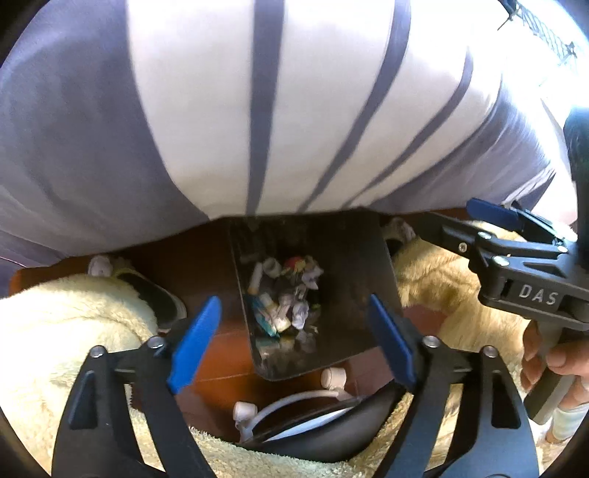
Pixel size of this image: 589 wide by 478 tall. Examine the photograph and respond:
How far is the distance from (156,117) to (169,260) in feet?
1.274

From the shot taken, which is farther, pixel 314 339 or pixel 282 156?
pixel 314 339

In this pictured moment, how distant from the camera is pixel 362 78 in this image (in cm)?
7.5

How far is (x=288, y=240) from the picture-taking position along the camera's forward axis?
1.504 ft

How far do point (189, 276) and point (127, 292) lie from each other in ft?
0.552

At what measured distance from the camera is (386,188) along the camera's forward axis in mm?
211

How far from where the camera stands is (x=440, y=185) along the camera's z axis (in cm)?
21.0

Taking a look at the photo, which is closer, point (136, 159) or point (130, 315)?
point (136, 159)

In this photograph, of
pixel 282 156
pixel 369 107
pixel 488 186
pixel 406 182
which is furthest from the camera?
pixel 488 186

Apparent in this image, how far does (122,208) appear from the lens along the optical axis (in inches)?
4.35

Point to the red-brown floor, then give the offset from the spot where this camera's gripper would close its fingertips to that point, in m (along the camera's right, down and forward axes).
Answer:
[206, 265], offset (-0.173, 0.019, 0.282)

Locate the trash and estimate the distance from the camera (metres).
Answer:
(287, 294), 0.429 metres

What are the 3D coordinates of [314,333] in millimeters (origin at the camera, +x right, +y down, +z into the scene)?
(37, 191, 421)

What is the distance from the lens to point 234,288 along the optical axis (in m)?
0.418

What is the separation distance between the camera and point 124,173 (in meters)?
0.084

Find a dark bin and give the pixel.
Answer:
(353,257)

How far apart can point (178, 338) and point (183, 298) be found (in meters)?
0.366

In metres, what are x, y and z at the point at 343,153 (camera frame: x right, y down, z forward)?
(0.028, -0.051, 0.128)

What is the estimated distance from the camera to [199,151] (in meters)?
0.093

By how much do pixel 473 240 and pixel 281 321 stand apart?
0.368m

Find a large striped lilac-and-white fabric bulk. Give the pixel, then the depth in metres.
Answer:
(258, 110), 0.082 metres
